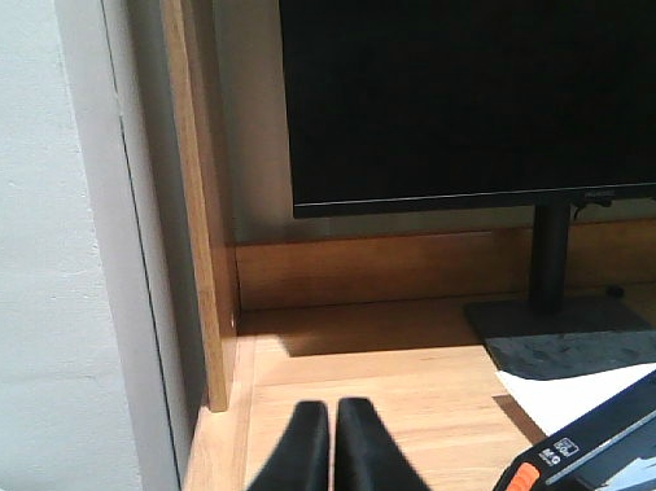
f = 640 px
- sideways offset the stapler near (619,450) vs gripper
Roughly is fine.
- Right: 17 centimetres.
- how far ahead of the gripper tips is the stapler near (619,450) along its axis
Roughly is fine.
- 21 centimetres.
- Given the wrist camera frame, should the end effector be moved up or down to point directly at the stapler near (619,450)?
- Down.
